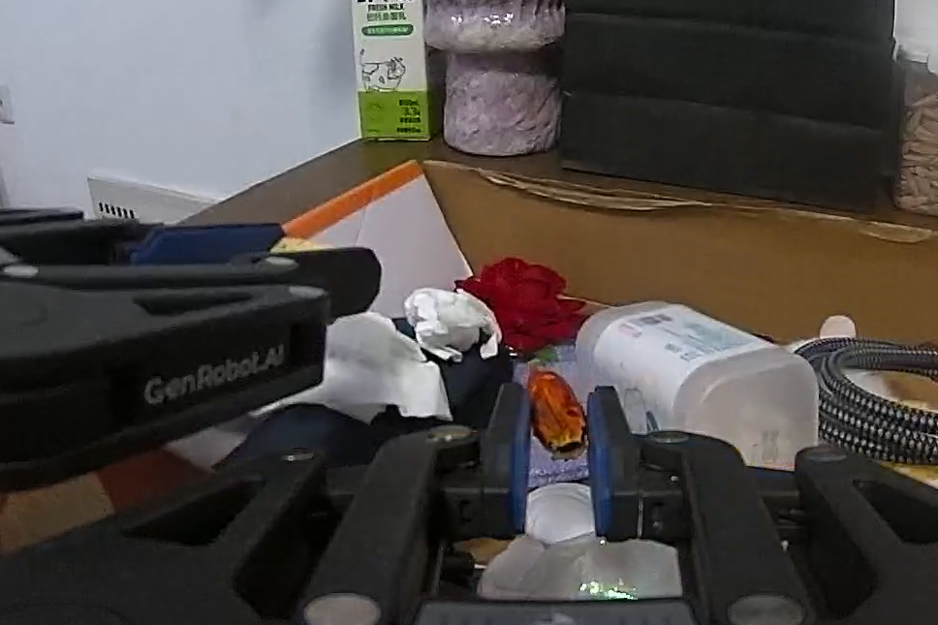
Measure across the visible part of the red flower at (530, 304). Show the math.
Physical span ≈ 5.2 cm
Endpoints: (493, 262), (564, 343)
Span in the image = sqrt((564 - 493)^2 + (343 - 262)^2) = 108 px
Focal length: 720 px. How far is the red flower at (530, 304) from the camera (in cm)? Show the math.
Depth = focal length * physical span / span in the image = 720 * 5.2 / 108 = 34.7 cm
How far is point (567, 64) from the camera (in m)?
0.574
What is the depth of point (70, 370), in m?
0.078
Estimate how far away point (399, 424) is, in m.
0.230
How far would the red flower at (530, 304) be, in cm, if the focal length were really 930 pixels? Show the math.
Depth = focal length * physical span / span in the image = 930 * 5.2 / 108 = 44.8 cm
